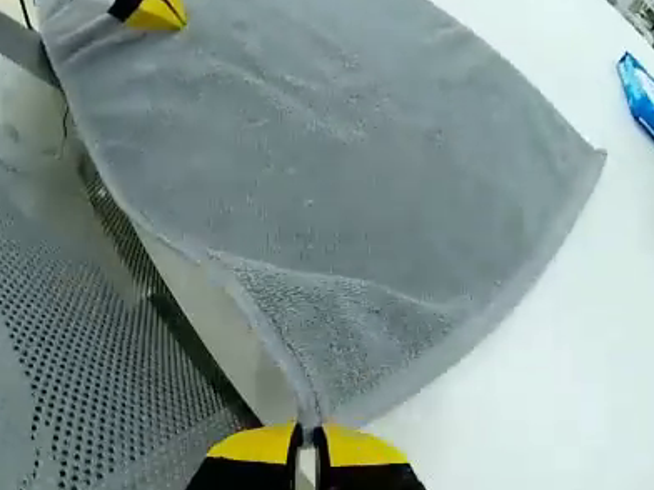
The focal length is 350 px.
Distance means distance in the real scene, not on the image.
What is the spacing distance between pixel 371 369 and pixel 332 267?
53mm

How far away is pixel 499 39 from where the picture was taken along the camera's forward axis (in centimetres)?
29.2

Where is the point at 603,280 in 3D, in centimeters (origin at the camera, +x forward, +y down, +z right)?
(20.4, 2.4, 20.8)

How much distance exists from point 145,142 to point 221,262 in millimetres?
95

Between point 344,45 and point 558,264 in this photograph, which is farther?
point 344,45

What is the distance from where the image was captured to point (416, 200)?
196 millimetres

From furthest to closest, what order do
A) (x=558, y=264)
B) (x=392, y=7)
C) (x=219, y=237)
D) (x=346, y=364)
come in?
(x=392, y=7), (x=558, y=264), (x=219, y=237), (x=346, y=364)

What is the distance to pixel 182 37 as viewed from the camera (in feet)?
0.740

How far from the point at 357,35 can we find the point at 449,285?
0.206 m

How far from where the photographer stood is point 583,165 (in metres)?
0.242

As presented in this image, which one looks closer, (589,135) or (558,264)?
(558,264)

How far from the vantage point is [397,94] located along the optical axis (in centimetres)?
22.7

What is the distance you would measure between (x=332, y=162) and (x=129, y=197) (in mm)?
118

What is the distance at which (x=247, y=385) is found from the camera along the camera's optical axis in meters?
0.152

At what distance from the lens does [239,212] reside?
178 mm

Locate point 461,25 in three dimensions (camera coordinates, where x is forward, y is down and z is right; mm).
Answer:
(285, -220, 138)

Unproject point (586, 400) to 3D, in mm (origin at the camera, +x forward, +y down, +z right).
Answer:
(170, 99, 175)

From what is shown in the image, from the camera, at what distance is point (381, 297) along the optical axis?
170 millimetres

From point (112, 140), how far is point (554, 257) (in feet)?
0.973

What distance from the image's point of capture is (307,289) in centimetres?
16.5

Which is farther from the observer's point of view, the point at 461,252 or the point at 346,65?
the point at 346,65

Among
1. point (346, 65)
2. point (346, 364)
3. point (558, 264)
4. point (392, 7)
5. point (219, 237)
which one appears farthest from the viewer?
point (392, 7)

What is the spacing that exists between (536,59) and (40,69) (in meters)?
0.493
